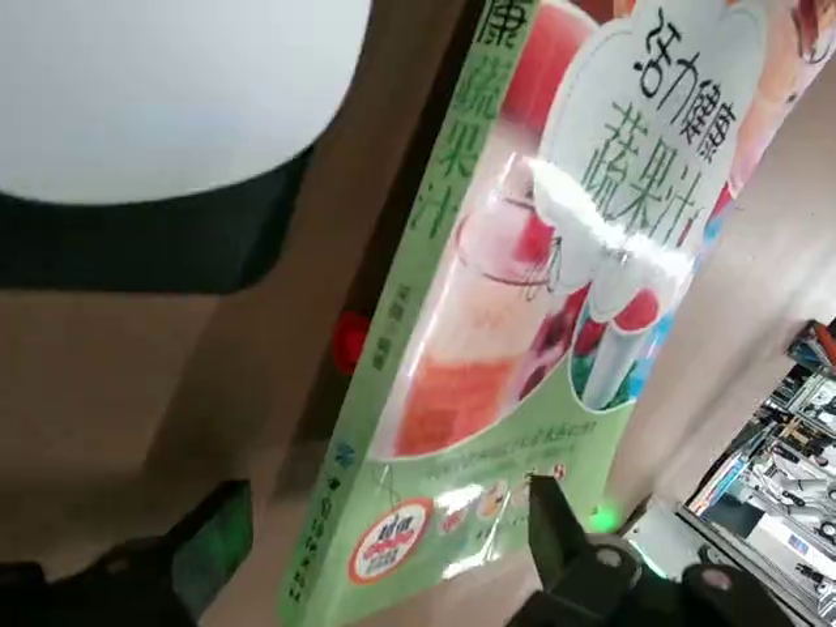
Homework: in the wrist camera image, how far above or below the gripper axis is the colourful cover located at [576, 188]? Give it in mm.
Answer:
87mm up
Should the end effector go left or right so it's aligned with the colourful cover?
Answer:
right
